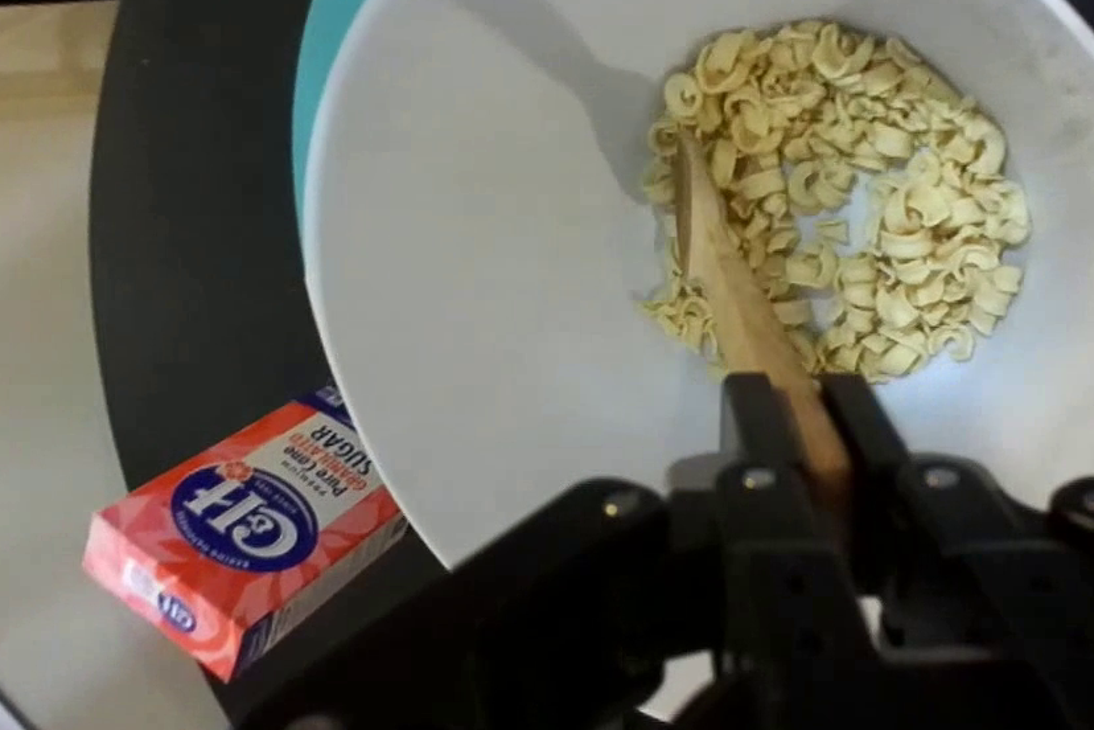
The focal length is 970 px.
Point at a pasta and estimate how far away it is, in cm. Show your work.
Location: (825, 117)
Opposite edges: (707, 42), (989, 336)
Apparent size = √((989 - 707)² + (336 - 42)²) = 407 px
Actual size ≈ 16.4 cm
Distance = focal length · actual size / apparent size = 970 · 16.4 / 407 = 39.1 cm
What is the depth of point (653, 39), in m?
0.389
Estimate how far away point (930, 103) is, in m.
0.369
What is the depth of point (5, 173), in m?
1.095
